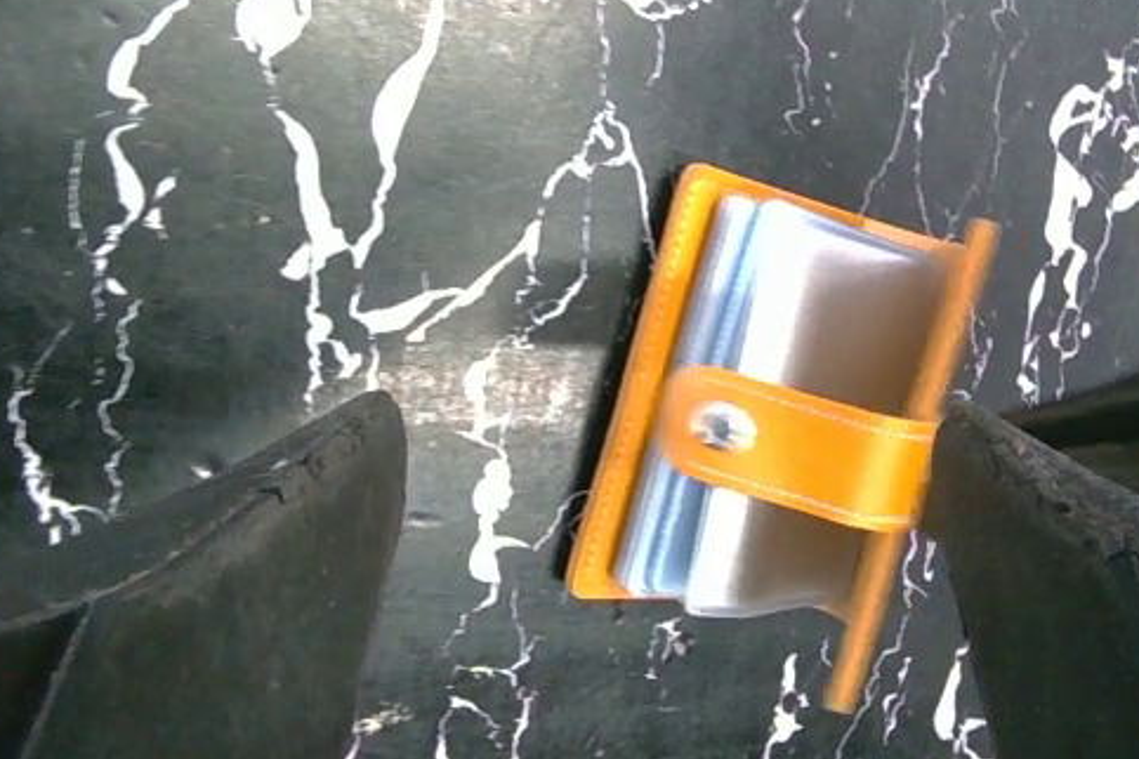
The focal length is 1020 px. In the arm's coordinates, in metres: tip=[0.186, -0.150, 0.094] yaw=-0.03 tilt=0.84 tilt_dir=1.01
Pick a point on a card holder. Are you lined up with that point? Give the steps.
Card holder: at (828, 458)
Going straight down, the gripper lands at: (482, 320)
Offset right in the image ≈ 0.044 m
Offset up in the image ≈ -0.019 m
Image right, in the arm's axes = (cos(yaw), sin(yaw)) = (cos(-0.03), sin(-0.03)) = (1.000, -0.030)
Image up, in the arm's axes = (-sin(yaw), cos(yaw)) = (0.030, 1.000)
Move = offset right × image right + offset up × image up = 0.044 × (1.000, -0.030) + (-0.019) × (0.030, 1.000) = (0.043, -0.020) m
Target = tip + move = (0.186, -0.150) + (0.043, -0.020) = (0.229, -0.170) m
Distance to move = √(0.043² + (-0.020)²) = 0.047 m
Lined up (within 0.02 m)? 0.047 ≥ 0.02, so no
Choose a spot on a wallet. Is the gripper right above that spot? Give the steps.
Wallet: at (760, 482)
Going straight down, the gripper lands at: (482, 320)
Offset right in the image ≈ 0.034 m
Offset up in the image ≈ -0.024 m
Image right, in the arm's axes = (cos(yaw), sin(yaw)) = (cos(-0.03), sin(-0.03)) = (1.000, -0.030)
Image up, in the arm's axes = (-sin(yaw), cos(yaw)) = (0.030, 1.000)
Move = offset right × image right + offset up × image up = 0.034 × (1.000, -0.030) + (-0.024) × (0.030, 1.000) = (0.033, -0.025) m
Target = tip + move = (0.186, -0.150) + (0.033, -0.025) = (0.219, -0.175) m
Distance to move = √(0.033² + (-0.025)²) = 0.041 m
Lined up (within 0.02 m)? 0.041 ≥ 0.02, so no
